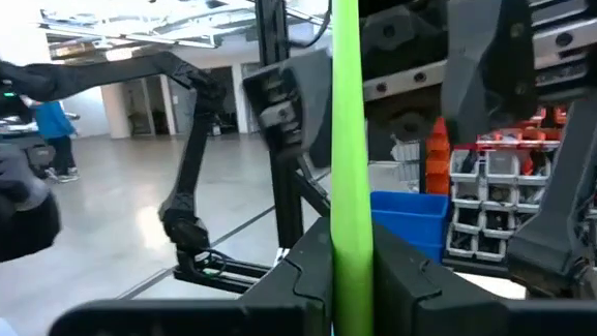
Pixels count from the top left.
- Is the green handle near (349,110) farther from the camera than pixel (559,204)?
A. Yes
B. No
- B
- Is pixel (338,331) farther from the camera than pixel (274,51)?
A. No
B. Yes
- A
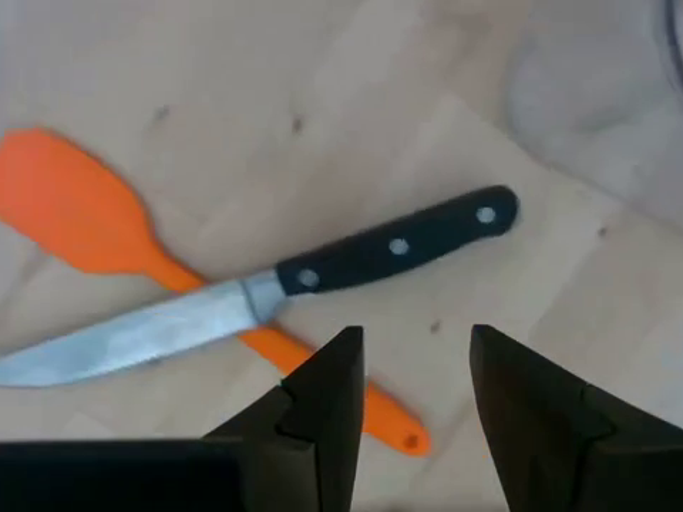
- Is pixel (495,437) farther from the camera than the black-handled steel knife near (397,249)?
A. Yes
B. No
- B
